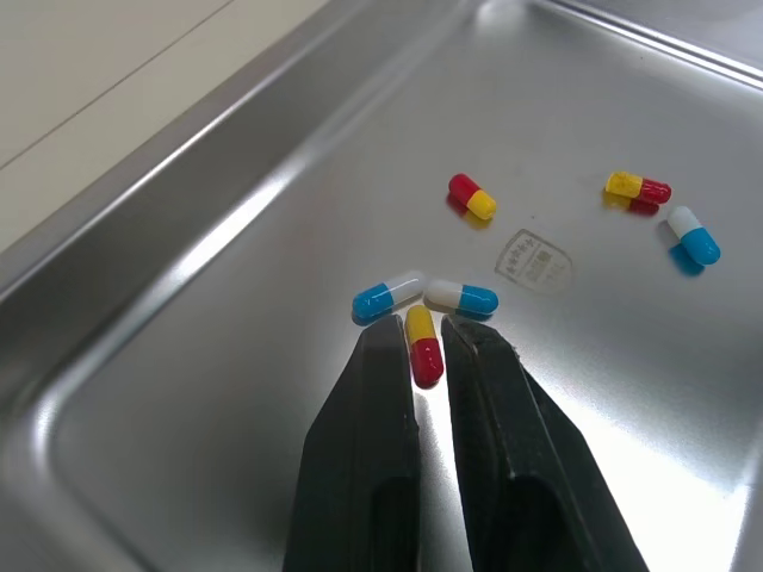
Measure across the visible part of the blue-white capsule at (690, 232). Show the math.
Actual size ≈ 2.1 cm
Opposite edges: (673, 208), (712, 263)
Apparent size = √((712 − 673)² + (263 − 208)²) = 67 px
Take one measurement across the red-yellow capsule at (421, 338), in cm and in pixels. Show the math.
Actual size ≈ 2.3 cm
Opposite edges: (415, 305), (431, 386)
Apparent size = √((431 − 415)² + (386 − 305)²) = 83 px
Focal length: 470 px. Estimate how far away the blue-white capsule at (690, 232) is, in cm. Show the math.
Distance = focal length × actual size / apparent size = 470 × 2.1 / 67 = 14.7 cm
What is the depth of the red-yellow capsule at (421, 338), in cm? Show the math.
Distance = focal length × actual size / apparent size = 470 × 2.3 / 83 = 13.0 cm
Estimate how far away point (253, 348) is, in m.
0.129
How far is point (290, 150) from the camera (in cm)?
16.3
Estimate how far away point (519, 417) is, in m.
0.065
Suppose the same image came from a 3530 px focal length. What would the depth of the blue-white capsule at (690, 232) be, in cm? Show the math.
Distance = focal length × actual size / apparent size = 3530 × 2.1 / 67 = 110.6 cm
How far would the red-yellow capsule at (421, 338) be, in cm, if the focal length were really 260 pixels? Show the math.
Distance = focal length × actual size / apparent size = 260 × 2.3 / 83 = 7.2 cm
